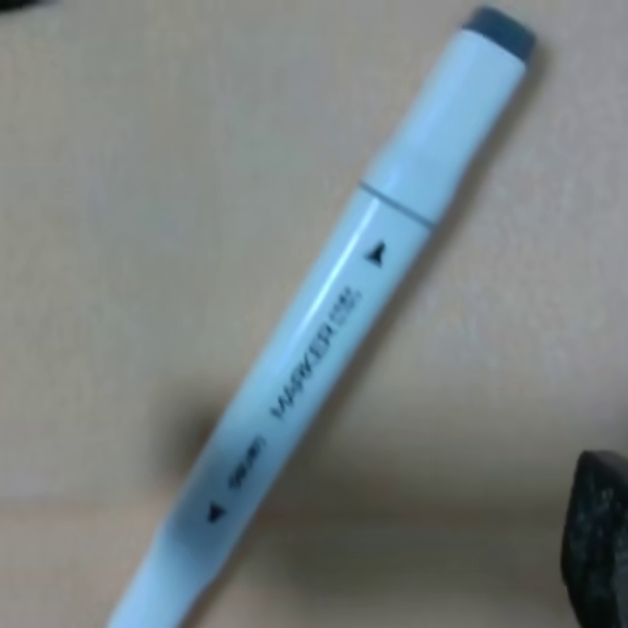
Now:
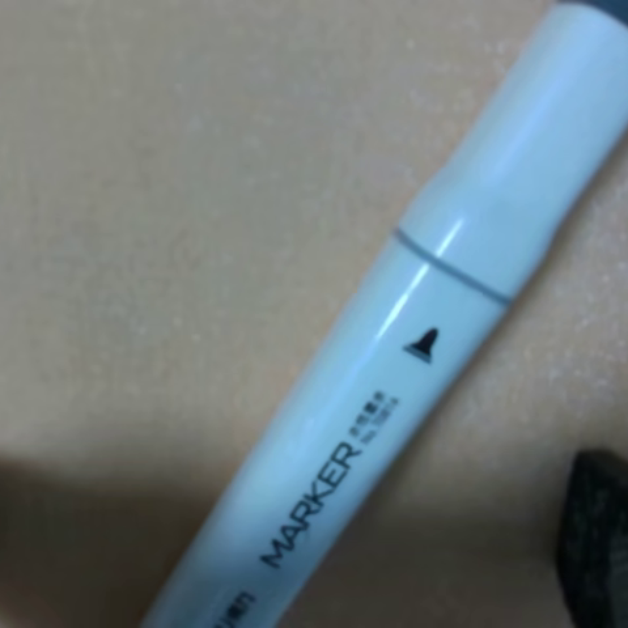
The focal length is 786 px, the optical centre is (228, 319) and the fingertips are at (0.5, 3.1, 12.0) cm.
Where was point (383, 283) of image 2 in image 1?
[349, 215]
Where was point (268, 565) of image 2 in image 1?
[276, 417]
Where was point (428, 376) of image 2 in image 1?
[380, 276]
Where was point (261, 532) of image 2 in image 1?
[270, 393]
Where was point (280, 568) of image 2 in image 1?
[284, 420]
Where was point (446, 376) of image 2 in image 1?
[393, 277]
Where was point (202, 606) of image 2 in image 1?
[230, 451]
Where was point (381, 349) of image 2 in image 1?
[348, 259]
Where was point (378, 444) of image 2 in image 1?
[349, 326]
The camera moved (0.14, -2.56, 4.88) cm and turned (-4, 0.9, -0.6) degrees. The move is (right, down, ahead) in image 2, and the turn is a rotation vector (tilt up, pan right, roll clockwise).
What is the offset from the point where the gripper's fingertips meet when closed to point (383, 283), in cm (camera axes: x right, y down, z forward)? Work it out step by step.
Same point in image 1: (349, 215)
Lens distortion: small
Corrected for the turn = (349, 215) rotated by (4, -0.9, 0.6) degrees = (339, 160)
Disparity in y = 160 - 283 = -123 px
Pixels from centre = 160 - 319 = -159 px
Depth = (focal length * move down - pixels from centre * move ahead) / disparity = (786 * (-2.56) - (-159) * 4.88) / (-123) = (-2012.16 - (-775.92)) / (-123) = -1236.24 / (-123) = 10.1 cm
Right of the camera = (x - centre x) * depth / focal length = (383 - 228) * 10.1 / 786 = 2.0 cm
Down from the camera = (y - centre y) * depth / focal length = (283 - 319) * 10.1 / 786 = -0.5 cm
From the fingertips = (right, down, depth) - fingertips = (2.0, -0.5, 10.1) - (0.5, 3.1, 12.0) = (1.5, -3.6, -1.9) cm
If I closed now, would that point be between the fingertips? no
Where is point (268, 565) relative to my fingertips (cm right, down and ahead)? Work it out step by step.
Same point in image 1: (276, 417)
Lens distortion: small
Corrected for the turn = (276, 417) rotated by (4, -0.9, 0.6) degrees = (263, 362)
Disparity in y = 362 - 565 = -203 px
Pixels from centre = 362 - 319 = 43 px
Depth = (focal length * move down - pixels from centre * move ahead) / disparity = (786 * (-2.56) - 43 * 4.88) / (-203) = (-2012.16 - 209.84) / (-203) = -2222 / (-203) = 10.9 cm
Right of the camera = (x - centre x) * depth / focal length = (268 - 228) * 10.9 / 786 = 0.6 cm
Down from the camera = (y - centre y) * depth / focal length = (565 - 319) * 10.9 / 786 = 3.4 cm
From the fingertips = (right, down, depth) - fingertips = (0.6, 3.4, 10.9) - (0.5, 3.1, 12.0) = (0.1, 0.3, -1.1) cm
If I closed now, would that point be between the fingertips? yes
